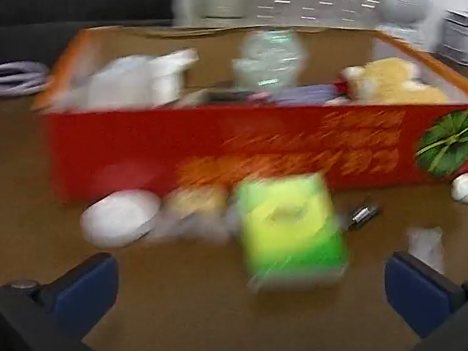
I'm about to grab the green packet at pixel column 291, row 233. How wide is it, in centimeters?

5.4 centimeters

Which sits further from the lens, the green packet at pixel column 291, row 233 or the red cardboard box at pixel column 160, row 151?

the red cardboard box

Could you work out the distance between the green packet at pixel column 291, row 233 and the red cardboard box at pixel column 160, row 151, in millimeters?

101 millimeters

